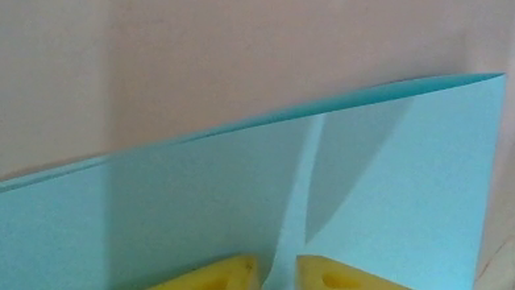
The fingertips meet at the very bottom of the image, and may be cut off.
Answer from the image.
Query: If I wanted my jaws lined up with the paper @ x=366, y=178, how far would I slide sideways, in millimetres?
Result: 18 millimetres right.
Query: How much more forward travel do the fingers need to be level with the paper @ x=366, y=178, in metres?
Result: 0.015 metres more.
